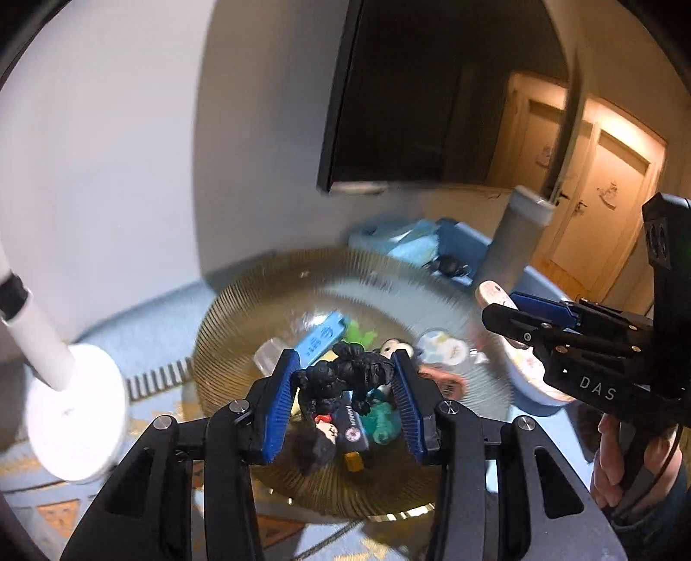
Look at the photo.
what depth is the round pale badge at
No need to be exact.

It's roughly 25 centimetres from the lens.

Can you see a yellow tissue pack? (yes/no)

no

